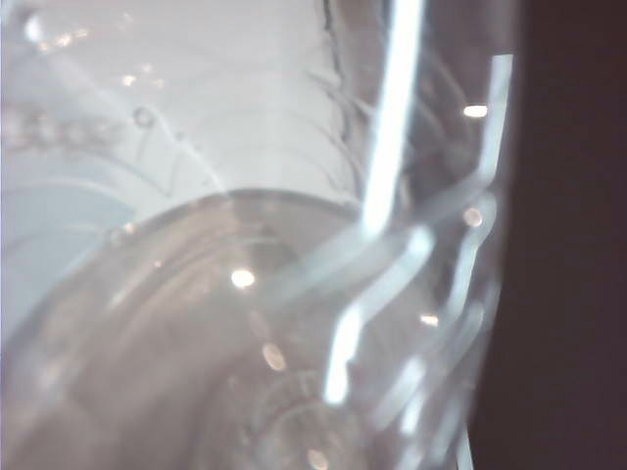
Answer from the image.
A string stretched from the point at x=548, y=311 to the point at x=548, y=293 would measure 1.8 cm.
The range from the camera to the point at x=548, y=293 is 42.8 cm.
The estimated depth of the point at x=548, y=311 from the camera is 42.8 cm.
